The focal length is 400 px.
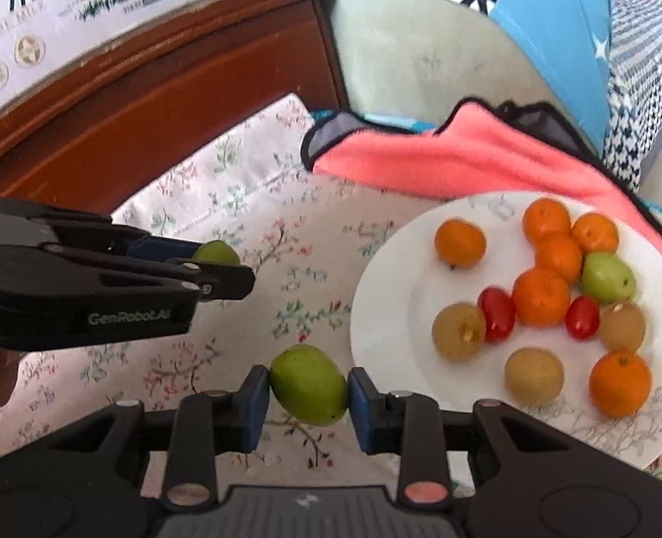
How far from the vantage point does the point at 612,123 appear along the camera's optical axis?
0.997ft

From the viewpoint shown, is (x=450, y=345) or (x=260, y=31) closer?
(x=450, y=345)

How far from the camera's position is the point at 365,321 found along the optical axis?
0.215 m

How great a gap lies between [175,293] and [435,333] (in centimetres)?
12.5

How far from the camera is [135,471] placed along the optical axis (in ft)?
0.220

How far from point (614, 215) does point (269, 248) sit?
0.835 ft

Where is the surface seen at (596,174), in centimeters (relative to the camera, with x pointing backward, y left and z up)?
(-23.8, -19.1, 6.8)

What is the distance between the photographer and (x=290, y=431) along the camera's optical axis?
190 millimetres

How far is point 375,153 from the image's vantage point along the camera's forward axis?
0.314 meters

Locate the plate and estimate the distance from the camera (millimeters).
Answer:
(399, 263), 244 millimeters

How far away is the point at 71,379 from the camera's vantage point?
24.6 centimetres

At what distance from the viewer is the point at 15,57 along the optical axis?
0.779 ft

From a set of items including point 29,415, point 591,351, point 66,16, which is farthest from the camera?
point 66,16

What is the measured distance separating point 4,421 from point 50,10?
36.4 centimetres

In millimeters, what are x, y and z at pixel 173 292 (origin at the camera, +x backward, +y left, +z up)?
(-127, 52, -8)

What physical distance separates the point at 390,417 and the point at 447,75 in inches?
14.33

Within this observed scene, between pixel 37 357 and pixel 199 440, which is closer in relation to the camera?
pixel 199 440

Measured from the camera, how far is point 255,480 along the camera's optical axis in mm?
174
